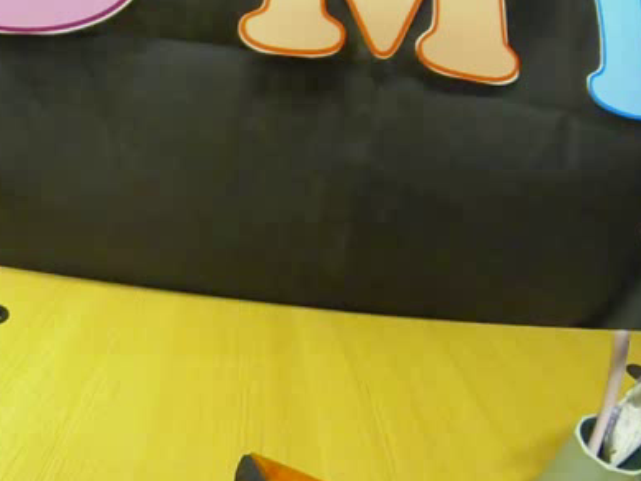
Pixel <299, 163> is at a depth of 0.577 m.
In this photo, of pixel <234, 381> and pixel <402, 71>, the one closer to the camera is pixel <234, 381>.
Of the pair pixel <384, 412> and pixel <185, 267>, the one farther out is pixel <185, 267>.
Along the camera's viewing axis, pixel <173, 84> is 0.509 m out.
